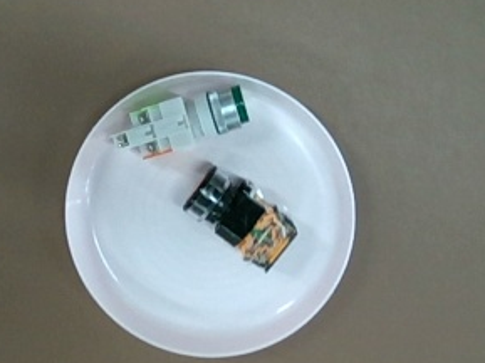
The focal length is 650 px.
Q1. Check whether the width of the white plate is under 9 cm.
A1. no

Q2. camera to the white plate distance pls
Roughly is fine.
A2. 44 cm

